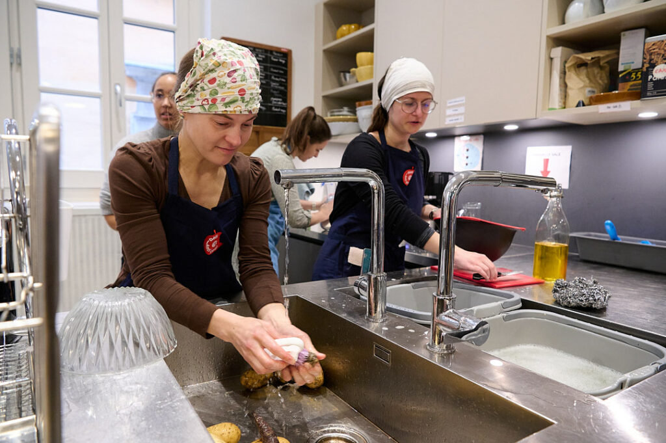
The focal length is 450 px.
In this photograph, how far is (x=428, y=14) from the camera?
85.7 inches

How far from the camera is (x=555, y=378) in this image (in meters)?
0.89

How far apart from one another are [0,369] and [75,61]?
267cm

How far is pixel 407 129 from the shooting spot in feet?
4.79

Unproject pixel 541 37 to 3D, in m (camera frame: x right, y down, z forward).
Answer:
(0.77, -0.68, 1.68)

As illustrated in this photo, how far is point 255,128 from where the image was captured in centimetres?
298

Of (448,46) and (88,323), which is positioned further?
(448,46)

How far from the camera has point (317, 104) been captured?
3.15 metres

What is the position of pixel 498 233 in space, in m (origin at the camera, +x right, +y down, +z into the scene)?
(0.46, 0.03, 1.27)

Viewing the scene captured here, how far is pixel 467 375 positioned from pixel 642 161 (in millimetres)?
1508

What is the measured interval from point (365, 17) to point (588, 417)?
10.1ft

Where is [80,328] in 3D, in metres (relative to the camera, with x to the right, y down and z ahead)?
(-0.37, 0.16, 0.66)

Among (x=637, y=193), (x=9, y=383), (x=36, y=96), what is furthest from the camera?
(x=36, y=96)

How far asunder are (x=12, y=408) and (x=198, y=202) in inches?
23.5

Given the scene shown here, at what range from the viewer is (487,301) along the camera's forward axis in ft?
3.88

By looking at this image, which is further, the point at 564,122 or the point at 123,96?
the point at 123,96

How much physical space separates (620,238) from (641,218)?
0.35ft

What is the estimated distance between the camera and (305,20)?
315cm

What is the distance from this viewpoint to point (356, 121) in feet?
9.22

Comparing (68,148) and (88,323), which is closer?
(88,323)

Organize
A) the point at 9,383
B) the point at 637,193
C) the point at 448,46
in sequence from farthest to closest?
the point at 448,46, the point at 637,193, the point at 9,383

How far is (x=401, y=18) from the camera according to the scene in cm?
236

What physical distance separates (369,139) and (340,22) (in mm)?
2019
